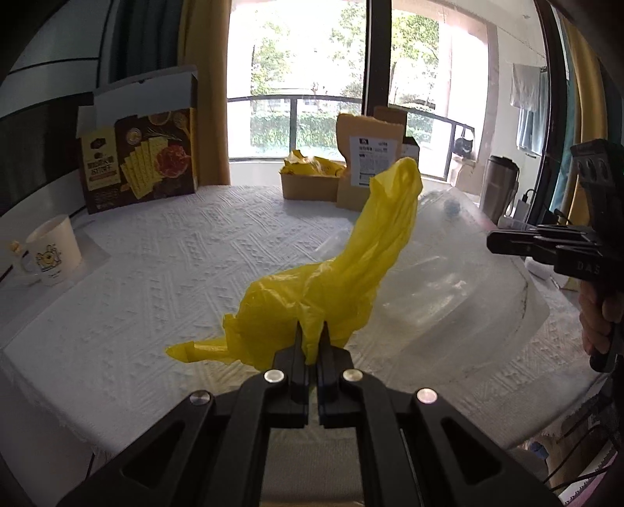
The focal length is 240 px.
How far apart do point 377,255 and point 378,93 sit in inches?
27.81

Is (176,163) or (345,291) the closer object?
(345,291)

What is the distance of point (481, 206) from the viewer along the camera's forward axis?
0.479 meters

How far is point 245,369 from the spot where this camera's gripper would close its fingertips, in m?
0.082

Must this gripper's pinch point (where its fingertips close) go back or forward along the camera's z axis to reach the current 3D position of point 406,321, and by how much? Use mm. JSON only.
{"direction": "forward", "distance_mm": 91}

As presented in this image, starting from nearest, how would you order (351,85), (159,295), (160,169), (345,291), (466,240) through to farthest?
1. (345,291)
2. (159,295)
3. (466,240)
4. (160,169)
5. (351,85)

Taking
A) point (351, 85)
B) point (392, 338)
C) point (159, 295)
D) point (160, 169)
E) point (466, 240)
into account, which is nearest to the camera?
point (392, 338)

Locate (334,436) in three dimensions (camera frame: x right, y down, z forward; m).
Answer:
(0.017, 0.115, 0.132)

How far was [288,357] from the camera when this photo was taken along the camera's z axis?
92mm

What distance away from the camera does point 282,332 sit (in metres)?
0.117

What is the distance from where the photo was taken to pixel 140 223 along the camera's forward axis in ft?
1.263

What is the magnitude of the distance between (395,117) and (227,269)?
1.751ft

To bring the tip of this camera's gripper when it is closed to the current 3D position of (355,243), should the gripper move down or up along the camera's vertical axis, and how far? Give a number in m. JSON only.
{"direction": "up", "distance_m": 0.047}

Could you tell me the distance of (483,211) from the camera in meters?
0.479

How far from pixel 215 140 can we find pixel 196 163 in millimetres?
82

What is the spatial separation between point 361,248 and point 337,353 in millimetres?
58

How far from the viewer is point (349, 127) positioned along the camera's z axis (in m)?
0.375

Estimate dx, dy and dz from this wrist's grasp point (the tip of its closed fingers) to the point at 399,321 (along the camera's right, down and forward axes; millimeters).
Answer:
(91, 20, 93)

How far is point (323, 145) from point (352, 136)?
1.891 meters

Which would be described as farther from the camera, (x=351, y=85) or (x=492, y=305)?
(x=351, y=85)

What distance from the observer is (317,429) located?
0.448 feet

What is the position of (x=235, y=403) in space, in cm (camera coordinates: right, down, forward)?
(-2.3, 4.3, 6.4)

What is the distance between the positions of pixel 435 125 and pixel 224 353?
8.213 feet

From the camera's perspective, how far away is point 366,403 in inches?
2.56

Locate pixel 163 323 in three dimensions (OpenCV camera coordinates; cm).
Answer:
(-14.4, 5.7, 20.3)

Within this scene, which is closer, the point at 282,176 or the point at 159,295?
the point at 159,295

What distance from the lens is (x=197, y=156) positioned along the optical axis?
1.780ft
